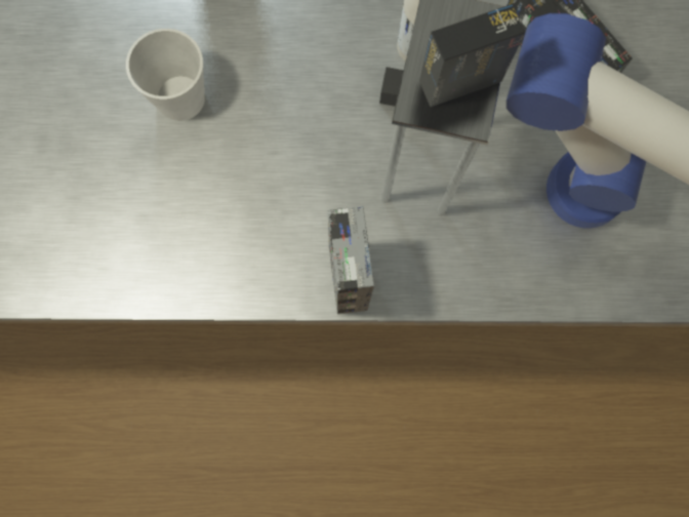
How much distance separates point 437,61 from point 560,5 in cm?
41.4

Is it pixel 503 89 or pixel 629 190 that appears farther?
pixel 503 89

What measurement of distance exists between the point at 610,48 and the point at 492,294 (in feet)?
1.11

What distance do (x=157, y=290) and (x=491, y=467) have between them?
853 mm

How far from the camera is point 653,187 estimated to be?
102.8 centimetres

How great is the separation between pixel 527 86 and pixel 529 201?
0.31 m

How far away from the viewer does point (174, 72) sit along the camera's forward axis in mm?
1037

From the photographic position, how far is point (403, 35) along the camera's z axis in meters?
1.01

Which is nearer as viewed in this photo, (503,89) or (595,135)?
(595,135)

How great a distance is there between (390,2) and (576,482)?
1.00 metres

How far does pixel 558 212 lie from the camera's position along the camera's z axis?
39.65 inches

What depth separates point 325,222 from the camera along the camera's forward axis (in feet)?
3.32

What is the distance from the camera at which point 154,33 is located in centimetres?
95.6

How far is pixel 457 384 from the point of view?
1.59 metres

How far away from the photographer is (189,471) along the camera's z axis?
155.3 cm

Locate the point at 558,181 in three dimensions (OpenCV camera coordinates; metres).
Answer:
(0.266, -0.096, 0.991)

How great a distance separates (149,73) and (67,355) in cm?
78.9

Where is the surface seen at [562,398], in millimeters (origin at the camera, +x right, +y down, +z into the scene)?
(435, 279, 1590)

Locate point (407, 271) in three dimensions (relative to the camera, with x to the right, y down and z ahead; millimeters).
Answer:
(79, 16, 1000)

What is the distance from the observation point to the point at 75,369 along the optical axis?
1591 mm

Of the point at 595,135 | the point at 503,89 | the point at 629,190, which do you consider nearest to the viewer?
the point at 595,135

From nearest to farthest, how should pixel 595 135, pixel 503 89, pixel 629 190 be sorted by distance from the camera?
pixel 595 135, pixel 629 190, pixel 503 89
